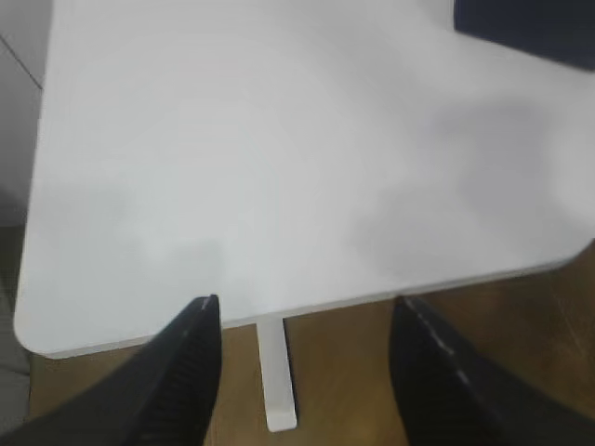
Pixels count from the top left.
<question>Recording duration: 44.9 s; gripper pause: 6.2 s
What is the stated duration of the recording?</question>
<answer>The stated duration of the recording is 44.9 s.</answer>
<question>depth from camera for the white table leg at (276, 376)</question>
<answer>39.4 in</answer>
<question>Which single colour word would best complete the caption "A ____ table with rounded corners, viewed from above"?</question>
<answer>White</answer>
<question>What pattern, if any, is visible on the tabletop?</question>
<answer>None; it is plain</answer>
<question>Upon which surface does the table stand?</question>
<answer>The brown floor</answer>
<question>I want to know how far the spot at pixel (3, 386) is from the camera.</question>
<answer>39.4 in</answer>
